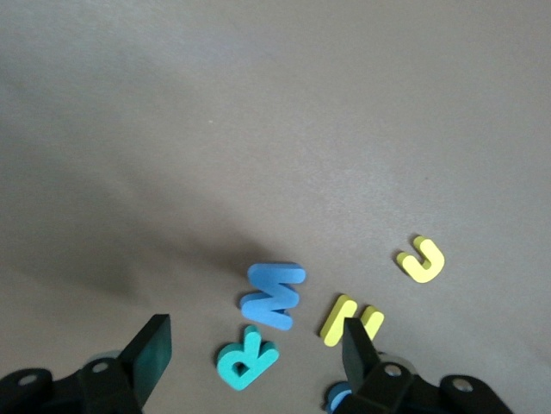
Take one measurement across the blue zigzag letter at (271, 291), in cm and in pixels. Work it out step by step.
Real span ~ 3.7 cm
Opposite edges: (263, 324), (279, 263)
Span in the image = sqrt((279 - 263)**2 + (324 - 263)**2) = 63 px
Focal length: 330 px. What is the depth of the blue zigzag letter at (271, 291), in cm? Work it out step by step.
Depth = focal length * real span / span in the image = 330 * 3.7 / 63 = 19.4 cm
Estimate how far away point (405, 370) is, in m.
0.108
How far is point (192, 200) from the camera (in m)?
0.177
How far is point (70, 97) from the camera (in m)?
0.157
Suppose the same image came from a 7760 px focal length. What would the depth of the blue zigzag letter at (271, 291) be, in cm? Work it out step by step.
Depth = focal length * real span / span in the image = 7760 * 3.7 / 63 = 455.7 cm
